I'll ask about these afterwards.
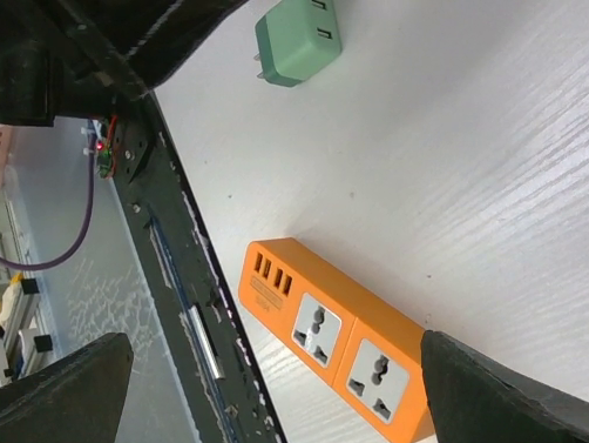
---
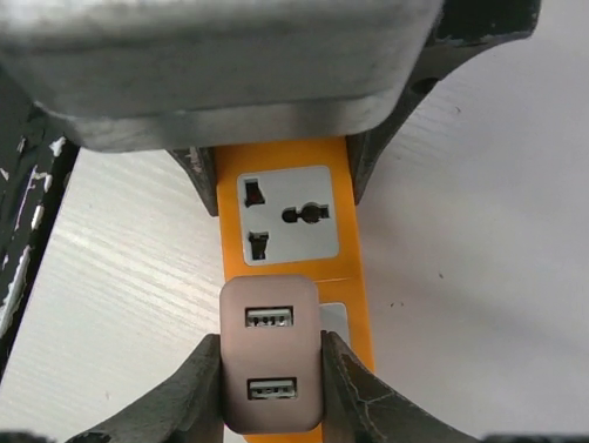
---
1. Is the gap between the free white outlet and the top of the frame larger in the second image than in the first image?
no
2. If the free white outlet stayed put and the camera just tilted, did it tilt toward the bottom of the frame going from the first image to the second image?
yes
